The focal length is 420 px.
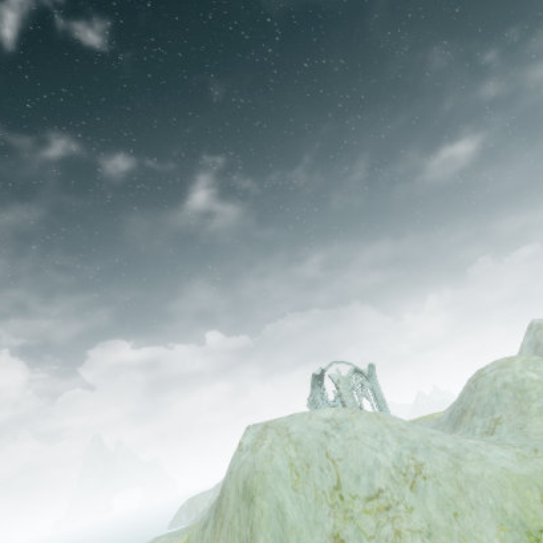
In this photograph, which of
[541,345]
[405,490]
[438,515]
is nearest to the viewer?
[438,515]

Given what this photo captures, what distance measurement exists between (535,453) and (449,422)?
31.4ft

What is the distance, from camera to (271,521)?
20294mm

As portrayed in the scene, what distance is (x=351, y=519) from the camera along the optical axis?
19408mm

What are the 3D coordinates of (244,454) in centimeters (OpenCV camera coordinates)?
(-166, 1139, 2478)

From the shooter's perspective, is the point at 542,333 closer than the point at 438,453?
No

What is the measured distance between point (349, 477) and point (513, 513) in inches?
289

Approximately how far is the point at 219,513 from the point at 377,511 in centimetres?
1015

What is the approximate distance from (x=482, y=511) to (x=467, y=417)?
1014cm

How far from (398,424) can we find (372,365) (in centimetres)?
3067

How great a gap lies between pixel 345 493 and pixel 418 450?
4338mm

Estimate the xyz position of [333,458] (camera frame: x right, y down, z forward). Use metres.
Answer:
(3.35, 10.30, 22.02)

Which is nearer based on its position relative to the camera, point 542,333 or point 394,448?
point 394,448

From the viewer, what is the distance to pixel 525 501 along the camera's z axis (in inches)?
696

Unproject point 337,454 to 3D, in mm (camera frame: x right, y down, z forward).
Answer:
(3577, 10122, 22123)

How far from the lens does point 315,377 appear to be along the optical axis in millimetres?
54187

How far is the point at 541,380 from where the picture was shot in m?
25.2

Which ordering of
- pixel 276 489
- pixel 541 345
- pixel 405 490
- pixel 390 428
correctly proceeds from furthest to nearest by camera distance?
1. pixel 541 345
2. pixel 390 428
3. pixel 276 489
4. pixel 405 490

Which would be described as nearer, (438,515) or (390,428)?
(438,515)

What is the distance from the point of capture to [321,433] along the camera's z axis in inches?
926

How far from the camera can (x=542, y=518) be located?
16991 mm

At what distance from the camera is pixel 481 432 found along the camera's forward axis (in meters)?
25.1

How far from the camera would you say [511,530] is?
55.5 feet
